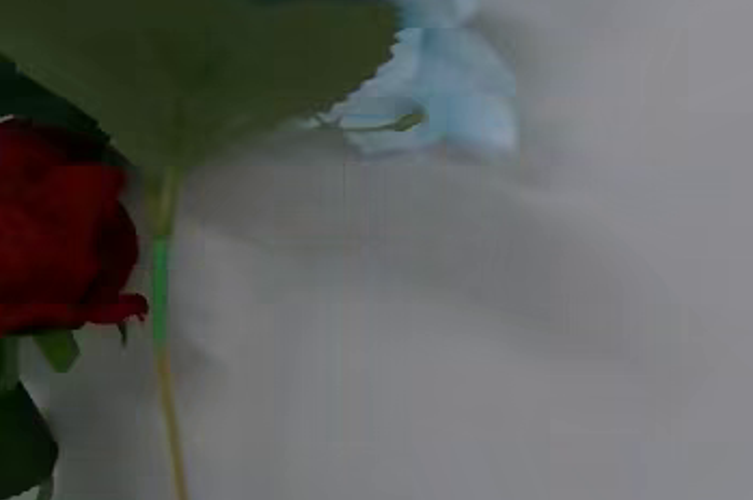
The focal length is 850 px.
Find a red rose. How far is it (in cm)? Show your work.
Position in the image: (63, 233)
Opposite edges: (72, 139), (72, 328)
Size in pixels = 328 - 139 = 189 px
Real size ~ 5.6 cm
Depth = focal length * real size / size in pixels = 850 * 5.6 / 189 = 25.2 cm
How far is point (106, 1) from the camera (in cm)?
17.1
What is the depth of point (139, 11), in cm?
17.7
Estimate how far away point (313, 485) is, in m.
0.276
